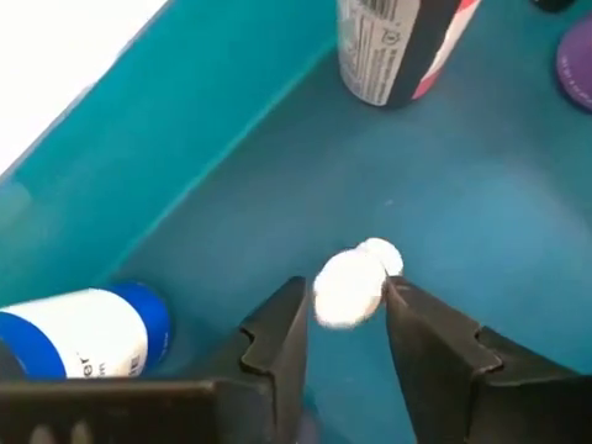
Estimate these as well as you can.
What's the z-distance of the spot at pixel (194, 283) from the camera?
Options: 0.32 m | 0.15 m
Answer: 0.15 m
How much extra distance from the camera does the spot at pixel (379, 158) have compared with the spot at pixel (294, 331)?
Options: 0.06 m | 0.04 m
Answer: 0.06 m
Tell me if the spot at pixel (10, 100) is farther away than the spot at pixel (17, 302).
Options: Yes | No
Answer: Yes
Say which is nearer to the lens: the spot at pixel (95, 237) or the spot at pixel (210, 164).
Options: the spot at pixel (210, 164) | the spot at pixel (95, 237)
Answer: the spot at pixel (95, 237)
Tell me the distance between the spot at pixel (17, 302) and the spot at pixel (10, 100).
Options: 0.05 m | 0.09 m | 0.14 m
Answer: 0.09 m
how far the spot at pixel (95, 237) from the spot at pixel (294, 331)
Options: 0.04 m | 0.02 m | 0.08 m
Answer: 0.08 m
How distant is the spot at pixel (194, 283) from the spot at pixel (379, 158)?
Options: 0.08 m | 0.16 m
Answer: 0.08 m
